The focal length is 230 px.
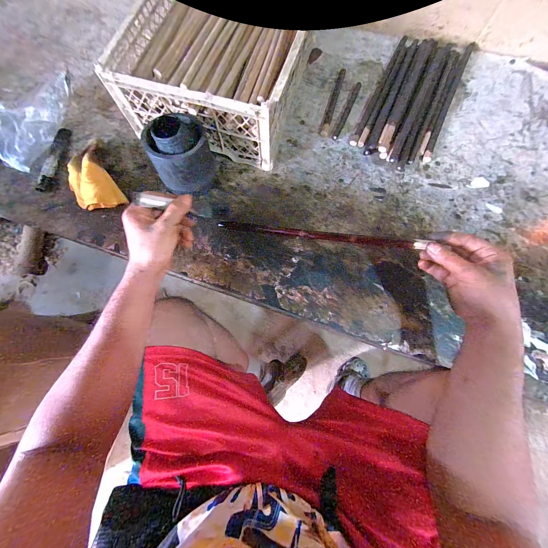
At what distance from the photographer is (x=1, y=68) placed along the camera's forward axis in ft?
1.866

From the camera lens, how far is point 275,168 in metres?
0.485

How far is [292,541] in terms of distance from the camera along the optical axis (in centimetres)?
25.9

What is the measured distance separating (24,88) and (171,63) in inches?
17.87

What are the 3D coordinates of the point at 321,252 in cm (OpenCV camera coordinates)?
(8.9, -4.0, 43.1)

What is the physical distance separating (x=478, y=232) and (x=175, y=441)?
642 millimetres

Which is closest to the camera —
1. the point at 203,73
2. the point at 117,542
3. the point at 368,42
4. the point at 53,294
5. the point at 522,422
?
the point at 522,422

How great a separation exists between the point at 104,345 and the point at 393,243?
47.7 centimetres

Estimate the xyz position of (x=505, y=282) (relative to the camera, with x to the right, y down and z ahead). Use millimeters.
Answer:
(276, 11, 276)

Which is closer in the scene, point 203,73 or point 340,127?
point 203,73

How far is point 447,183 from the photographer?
0.461 meters

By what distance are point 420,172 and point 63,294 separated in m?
1.311

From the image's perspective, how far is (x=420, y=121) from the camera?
18.84 inches

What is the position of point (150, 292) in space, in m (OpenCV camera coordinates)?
(-0.172, 0.026, 0.322)

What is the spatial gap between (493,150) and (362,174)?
0.879 ft

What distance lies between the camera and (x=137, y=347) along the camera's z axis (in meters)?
0.314

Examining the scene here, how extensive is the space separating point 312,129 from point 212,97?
0.237 metres

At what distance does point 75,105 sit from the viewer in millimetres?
535

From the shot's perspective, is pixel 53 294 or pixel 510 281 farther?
pixel 53 294

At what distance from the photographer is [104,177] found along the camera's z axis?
44.0 centimetres

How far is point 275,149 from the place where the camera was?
0.494 meters

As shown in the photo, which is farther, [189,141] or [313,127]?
[313,127]

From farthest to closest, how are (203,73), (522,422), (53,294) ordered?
(53,294) > (203,73) > (522,422)
